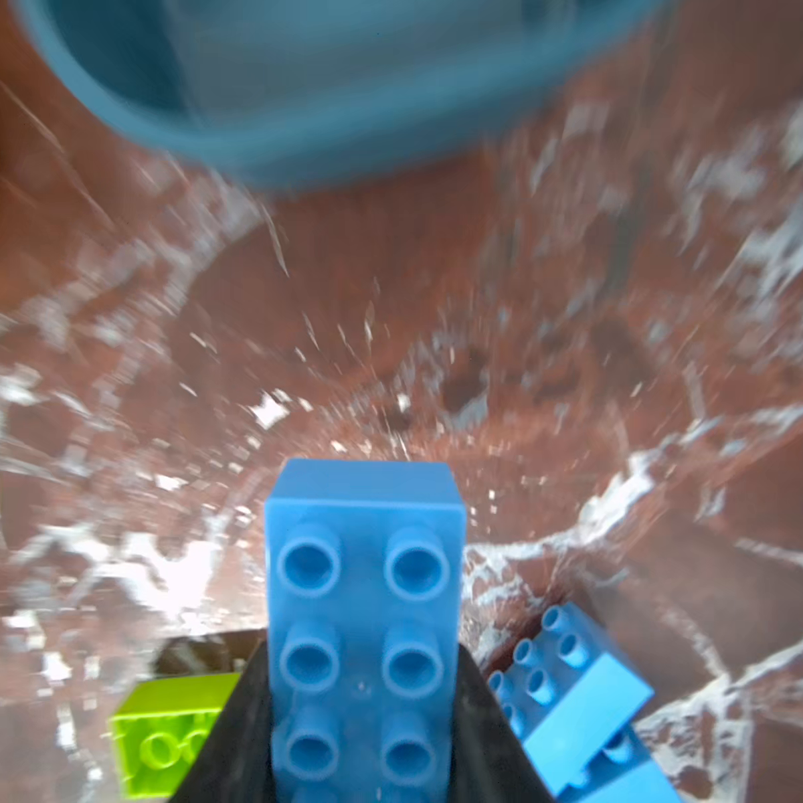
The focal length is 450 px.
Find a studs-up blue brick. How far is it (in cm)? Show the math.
Location: (365, 525)
Edge pixels: (269, 631), (458, 631)
Size in the image = 458 − 269 = 189 px
Physical size ≈ 3.0 cm
Depth = focal length × physical size / size in the image = 450 × 3.0 / 189 = 7.1 cm
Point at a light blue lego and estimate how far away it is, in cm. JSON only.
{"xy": [623, 776], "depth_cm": 14.6}
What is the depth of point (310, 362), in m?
0.173
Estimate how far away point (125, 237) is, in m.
0.174
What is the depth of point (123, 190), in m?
0.172
